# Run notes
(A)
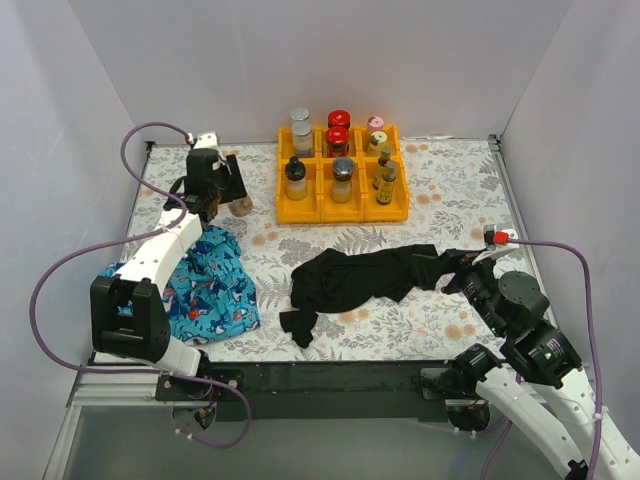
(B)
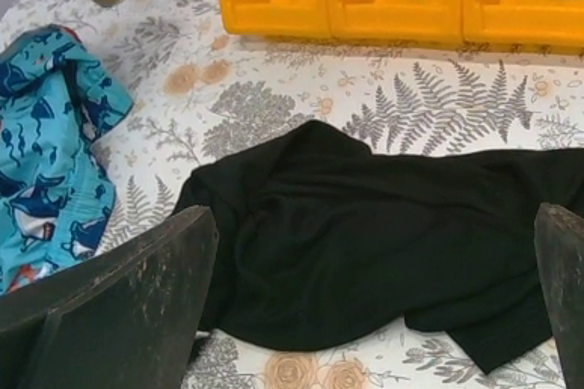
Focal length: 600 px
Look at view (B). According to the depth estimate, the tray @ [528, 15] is 0.44 m from the camera.
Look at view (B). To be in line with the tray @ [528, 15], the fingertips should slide 0.11 m to the right.
